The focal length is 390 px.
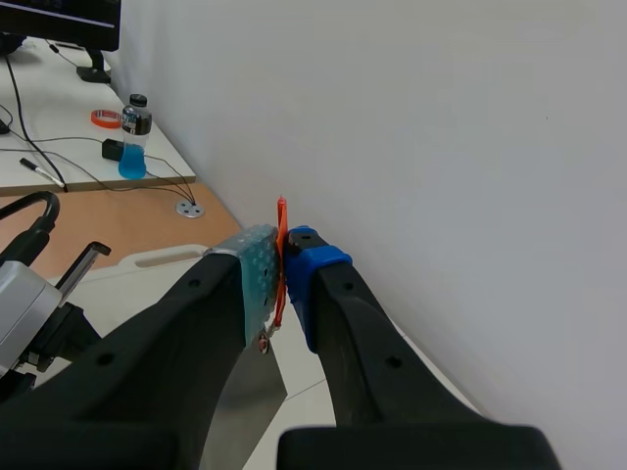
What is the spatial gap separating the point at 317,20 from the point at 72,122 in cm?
86.1

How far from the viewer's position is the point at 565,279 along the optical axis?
51.0 centimetres

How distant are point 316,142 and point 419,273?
339mm

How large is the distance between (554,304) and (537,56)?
0.33 meters

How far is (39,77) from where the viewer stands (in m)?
1.29

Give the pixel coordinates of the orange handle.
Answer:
(281, 257)

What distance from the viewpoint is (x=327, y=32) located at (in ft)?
2.38

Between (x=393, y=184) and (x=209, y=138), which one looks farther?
(x=209, y=138)

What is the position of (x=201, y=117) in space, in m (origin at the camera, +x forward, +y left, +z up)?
(1.113, 0.342, 0.334)

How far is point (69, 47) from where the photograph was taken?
157.5cm

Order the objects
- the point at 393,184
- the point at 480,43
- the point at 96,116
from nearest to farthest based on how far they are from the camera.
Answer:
the point at 480,43 < the point at 393,184 < the point at 96,116

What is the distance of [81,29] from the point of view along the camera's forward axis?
117.3cm

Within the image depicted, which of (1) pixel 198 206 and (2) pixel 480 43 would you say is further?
(1) pixel 198 206

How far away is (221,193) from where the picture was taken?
110.8 centimetres

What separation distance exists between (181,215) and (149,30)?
0.71m

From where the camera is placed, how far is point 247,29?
893 mm

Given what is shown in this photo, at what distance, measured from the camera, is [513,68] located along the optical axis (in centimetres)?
50.8

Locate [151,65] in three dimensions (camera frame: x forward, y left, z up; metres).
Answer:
(1.294, 0.571, 0.572)
